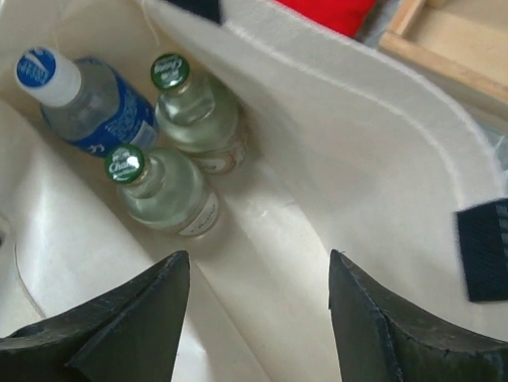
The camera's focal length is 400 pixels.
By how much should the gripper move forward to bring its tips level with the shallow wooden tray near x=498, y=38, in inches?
about 13.0 in
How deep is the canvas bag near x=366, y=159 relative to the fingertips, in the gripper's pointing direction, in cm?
about 8.9 cm
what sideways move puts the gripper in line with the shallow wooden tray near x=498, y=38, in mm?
245 mm to the right
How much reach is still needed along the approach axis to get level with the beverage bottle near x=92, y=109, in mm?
about 137 mm
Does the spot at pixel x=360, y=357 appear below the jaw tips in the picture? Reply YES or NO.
YES
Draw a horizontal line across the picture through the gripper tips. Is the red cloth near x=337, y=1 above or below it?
above
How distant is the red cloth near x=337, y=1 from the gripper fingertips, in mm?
about 345 mm
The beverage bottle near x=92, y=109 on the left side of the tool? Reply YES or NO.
YES
